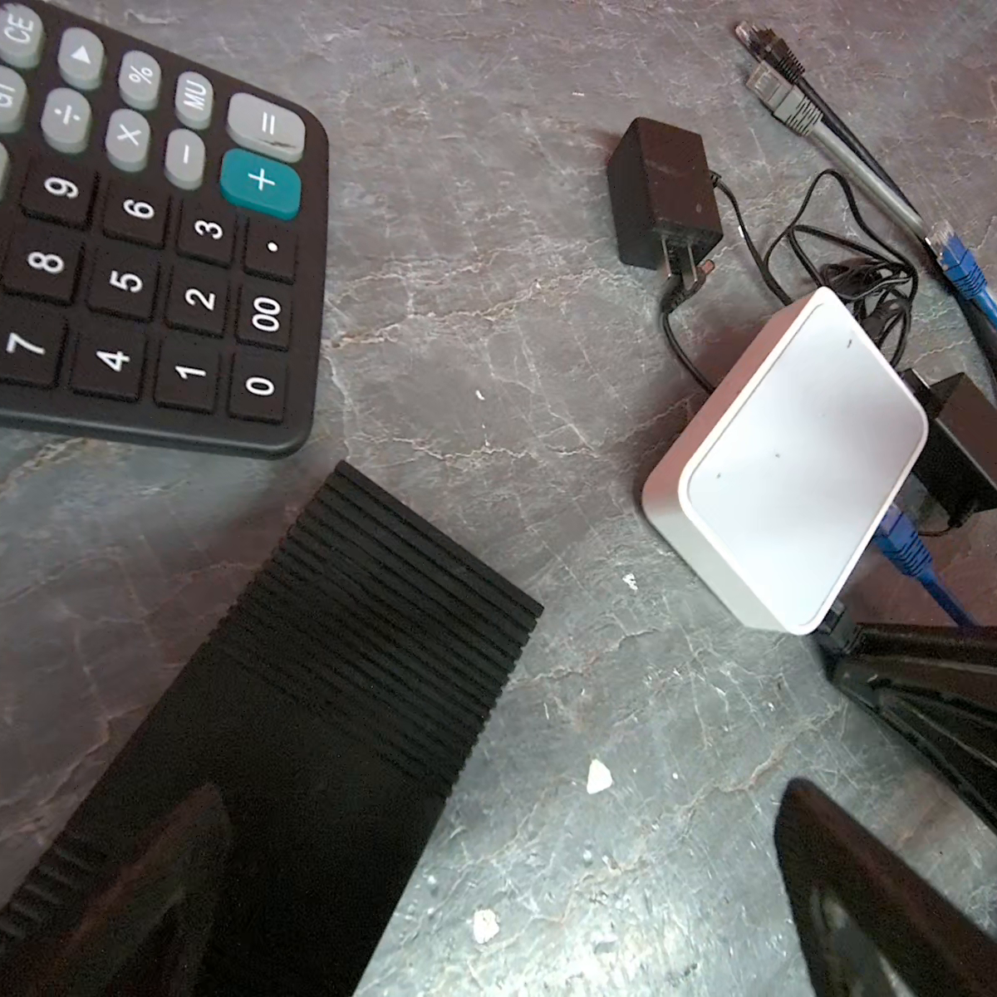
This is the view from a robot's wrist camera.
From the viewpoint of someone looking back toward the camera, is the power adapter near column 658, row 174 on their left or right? Left.
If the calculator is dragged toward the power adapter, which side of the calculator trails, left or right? Left.
